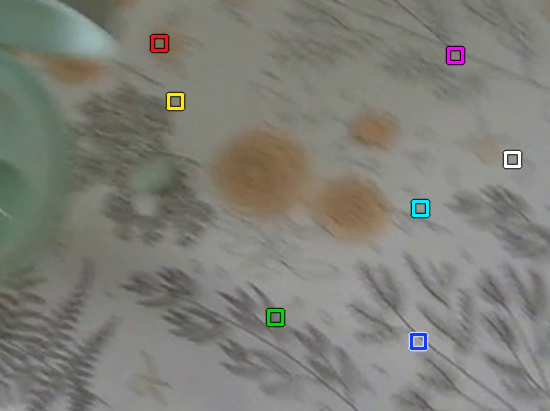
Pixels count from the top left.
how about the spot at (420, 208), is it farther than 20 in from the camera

no

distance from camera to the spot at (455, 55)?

13.6 in

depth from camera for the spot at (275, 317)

12.1 in

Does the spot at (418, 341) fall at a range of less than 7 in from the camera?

no

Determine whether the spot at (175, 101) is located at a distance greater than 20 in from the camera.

no

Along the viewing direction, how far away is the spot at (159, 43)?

13.5 in

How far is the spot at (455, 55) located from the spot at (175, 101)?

5.0 in

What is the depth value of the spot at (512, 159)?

13.0 in

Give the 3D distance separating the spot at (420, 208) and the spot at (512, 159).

1.8 in

